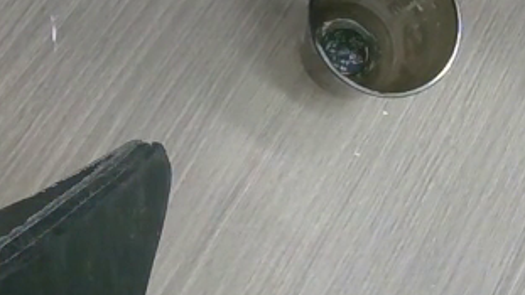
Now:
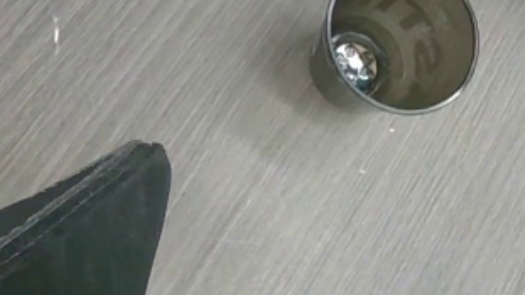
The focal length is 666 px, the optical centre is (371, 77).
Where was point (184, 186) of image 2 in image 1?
[184, 174]
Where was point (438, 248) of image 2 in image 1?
[434, 226]
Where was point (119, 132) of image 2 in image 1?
[118, 124]
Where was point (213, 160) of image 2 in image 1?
[210, 149]
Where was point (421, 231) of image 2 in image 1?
[417, 210]
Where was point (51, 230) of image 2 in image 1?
on the gripper
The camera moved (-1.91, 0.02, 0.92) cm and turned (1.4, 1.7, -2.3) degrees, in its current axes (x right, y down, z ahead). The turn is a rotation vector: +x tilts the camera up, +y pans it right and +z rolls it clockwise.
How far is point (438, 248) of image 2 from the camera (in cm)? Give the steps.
Same point in image 1: (434, 226)
Lens distortion: small
With the camera's turn undone = (434, 226) rotated by (-1.4, -1.7, 2.3) degrees = (408, 245)
Shift in x = 408 − 438 = -30 px
Pixels from centre = 408 − 371 = 37 px
Depth = (focal length × move right − pixels from centre × move ahead) ÷ shift = (666 × (-1.91) − 37 × 0.92) ÷ (-30) = (-1272.06 − 34.04) ÷ (-30) = -1306.1 ÷ (-30) = 43.5 cm
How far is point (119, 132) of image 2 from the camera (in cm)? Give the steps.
Same point in image 1: (118, 124)
Lens distortion: small
With the camera's turn undone = (118, 124) rotated by (-1.4, -1.7, 2.3) degrees = (93, 130)
Shift in x = 93 − 119 = -26 px
Pixels from centre = 93 − 371 = -278 px
Depth = (focal length × move right − pixels from centre × move ahead) ÷ shift = (666 × (-1.91) − (-278) × 0.92) ÷ (-26) = (-1272.06 − (-255.76)) ÷ (-26) = -1016.3 ÷ (-26) = 39.1 cm
